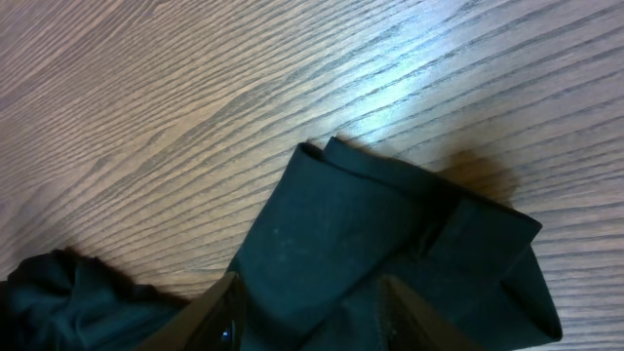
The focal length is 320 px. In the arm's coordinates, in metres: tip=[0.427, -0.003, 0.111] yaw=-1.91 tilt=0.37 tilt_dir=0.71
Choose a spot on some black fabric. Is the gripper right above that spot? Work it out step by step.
Black fabric: pixel (365, 218)
Going straight down, the gripper lands at: (366, 190)
Gap right in the picture ≈ 0.000 m
Gap up in the picture ≈ -0.018 m
Picture right, in the arm's axes = (cos(yaw), sin(yaw)) = (cos(-1.91), sin(-1.91)) = (-0.333, -0.943)
Picture up, in the arm's axes = (-sin(yaw), cos(yaw)) = (0.943, -0.333)
Move = gap right * picture right + gap up * picture up = 0.000 * (-0.333, -0.943) + (-0.018) * (0.943, -0.333) = (-0.017, 0.006) m
New position = tip + move = (0.427, -0.003) + (-0.017, 0.006) = (0.410, 0.003) m
Distance to move = sqrt((-0.017)^2 + 0.006^2) = 0.018 m
Lined up (within 0.02 m)? 0.018 < 0.02, so yes
